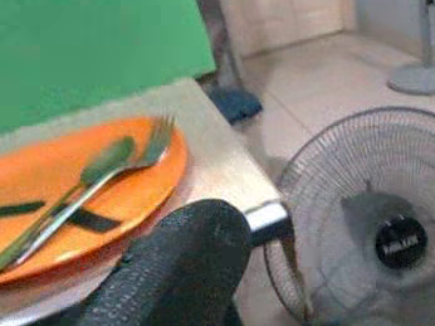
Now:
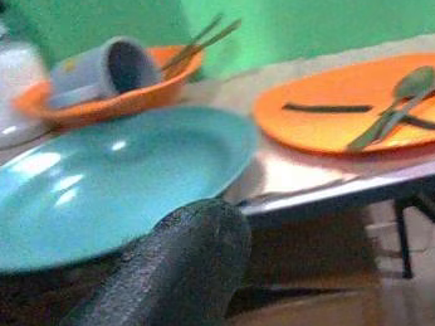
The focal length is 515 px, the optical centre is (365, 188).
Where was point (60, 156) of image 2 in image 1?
out of view
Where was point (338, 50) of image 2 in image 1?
[47, 119]
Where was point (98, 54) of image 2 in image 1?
out of view
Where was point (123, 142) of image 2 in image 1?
out of view
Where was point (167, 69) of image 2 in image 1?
out of view
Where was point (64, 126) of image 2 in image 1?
out of view
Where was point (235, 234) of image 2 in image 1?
on the gripper
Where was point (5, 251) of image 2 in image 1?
out of view
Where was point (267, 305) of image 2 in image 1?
out of view
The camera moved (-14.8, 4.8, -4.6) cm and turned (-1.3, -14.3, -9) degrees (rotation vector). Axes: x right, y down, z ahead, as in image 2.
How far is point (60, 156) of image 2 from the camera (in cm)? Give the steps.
Match in image 1: out of view, so can't triangulate
Depth: about 45.6 cm
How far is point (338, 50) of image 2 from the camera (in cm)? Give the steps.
Match in image 1: (47, 119)
Lens distortion: small
Corrected for the turn = (47, 119) rotated by (1.3, 14.3, 9) degrees = (216, 81)
Parallax in x = 216 - 338 = -122 px
Pixels from centre = 216 - 365 = -149 px
Depth = (focal length * move right - pixels from centre * move ahead) / parallax = (515 * (-14.8) - (-149) * (-4.6)) / (-122) = (-7622 - 685.4) / (-122) = -8307.4 / (-122) = 68.1 cm
